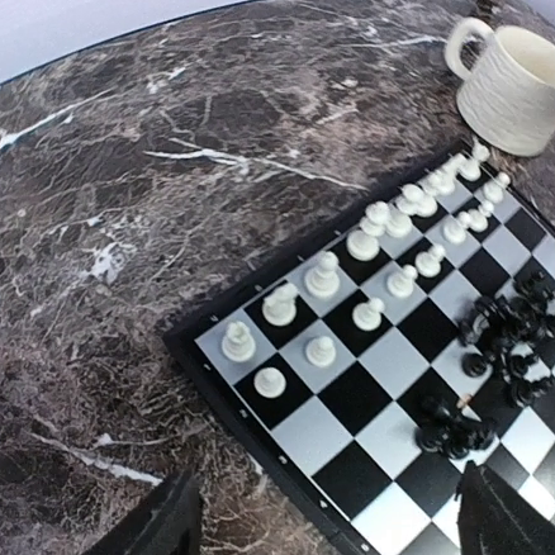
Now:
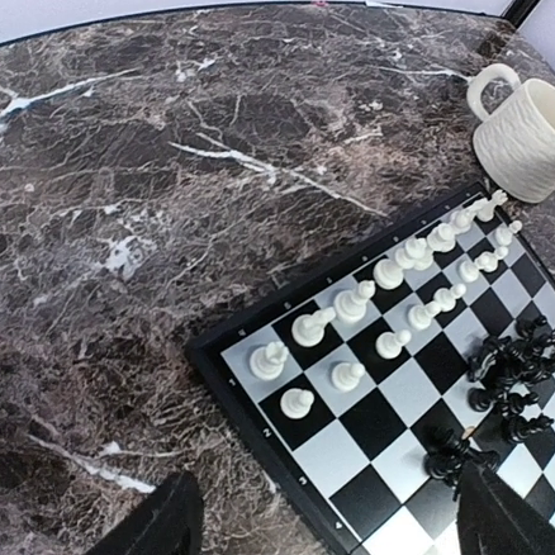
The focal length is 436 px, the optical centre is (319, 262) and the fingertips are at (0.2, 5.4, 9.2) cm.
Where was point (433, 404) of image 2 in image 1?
[422, 374]
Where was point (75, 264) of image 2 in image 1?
[64, 275]
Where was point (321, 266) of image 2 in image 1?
[293, 246]
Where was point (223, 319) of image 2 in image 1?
[200, 309]
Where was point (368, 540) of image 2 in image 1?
[356, 519]
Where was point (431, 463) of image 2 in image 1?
[422, 435]
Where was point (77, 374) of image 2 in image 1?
[71, 374]
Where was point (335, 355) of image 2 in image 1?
[309, 332]
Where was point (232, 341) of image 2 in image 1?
[205, 327]
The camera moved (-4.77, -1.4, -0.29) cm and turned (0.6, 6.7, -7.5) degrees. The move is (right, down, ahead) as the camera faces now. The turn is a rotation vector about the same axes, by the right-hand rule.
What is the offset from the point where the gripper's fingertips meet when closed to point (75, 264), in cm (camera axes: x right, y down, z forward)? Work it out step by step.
In image 1: (64, 275)
Lens distortion: too large to triangulate
Depth ≈ 23.2 cm
Right of the camera ≈ -14.6 cm
Down from the camera ≈ 0.1 cm
From the fingertips = (right, down, depth) - fingertips = (-14.6, 0.1, 23.2) - (0.2, 5.4, 9.2) = (-14.8, -5.3, 14.0) cm
If I closed now, would that point be between the fingertips? no
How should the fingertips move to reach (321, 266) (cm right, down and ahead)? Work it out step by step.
In image 1: (293, 246)
Lens distortion: small
Corrected for the turn = (293, 246) rotated by (-0.6, -6.7, 7.5) degrees = (243, 244)
Disparity in x = 243 - 321 = -78 px
Pixels from centre = 243 - 319 = -76 px
Depth = (focal length · move right - pixels from centre · move ahead) / disparity = (436 · (-4.77) - (-76) · (-0.29)) / (-78) = (-2079.72 - 22.04) / (-78) = -2101.76 / (-78) = 26.9 cm
Right of the camera = (x - centre x) · depth / focal length = (321 - 319) · 26.9 / 436 = 0.1 cm
Down from the camera = (y - centre y) · depth / focal length = (266 - 262) · 26.9 / 436 = 0.2 cm
From the fingertips = (right, down, depth) - fingertips = (0.1, 0.2, 26.9) - (0.2, 5.4, 9.2) = (-0.1, -5.2, 17.7) cm
If I closed now, would that point be between the fingertips? no
